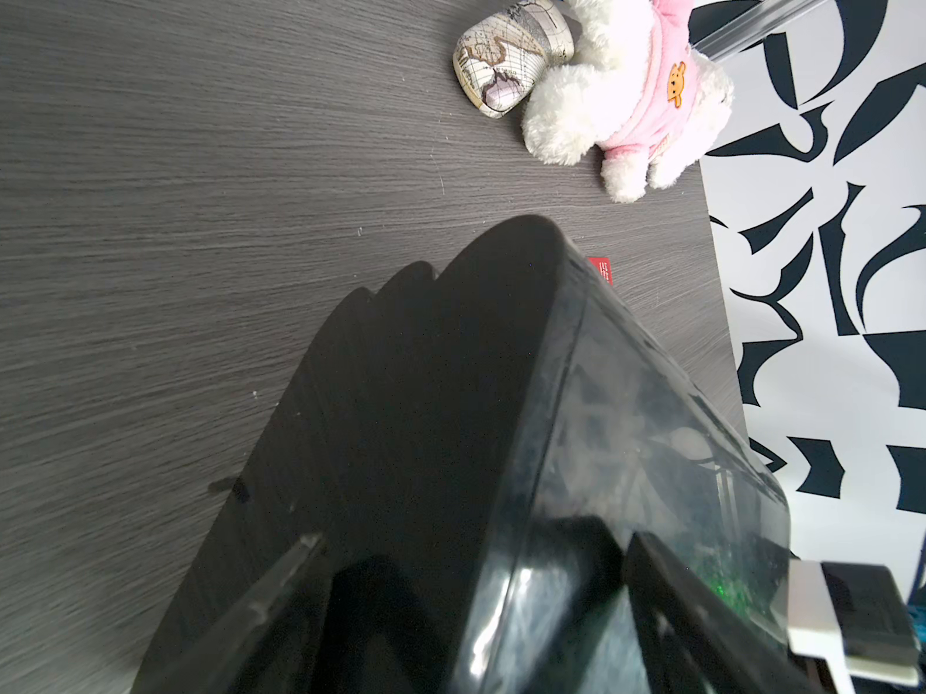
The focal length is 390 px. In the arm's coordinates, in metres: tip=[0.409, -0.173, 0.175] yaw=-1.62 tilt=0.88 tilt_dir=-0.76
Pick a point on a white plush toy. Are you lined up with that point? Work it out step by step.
White plush toy: at (641, 98)
Going straight down, the gripper lands at: (470, 558)
Error right in the image ≈ 0.281 m
Error up in the image ≈ 0.309 m
Image right, in the arm's axes = (cos(yaw), sin(yaw)) = (cos(-1.62), sin(-1.62)) = (-0.049, -0.999)
Image up, in the arm's axes = (-sin(yaw), cos(yaw)) = (0.999, -0.049)
Move = error right * image right + error up * image up = 0.281 * (-0.049, -0.999) + 0.309 * (0.999, -0.049) = (0.295, -0.296) m
Target = tip + move = (0.409, -0.173) + (0.295, -0.296) = (0.704, -0.469) m
Distance to move = sqrt(0.295^2 + (-0.296)^2) = 0.418 m
Lined up (within 0.02 m)? 0.418 >= 0.02, so no
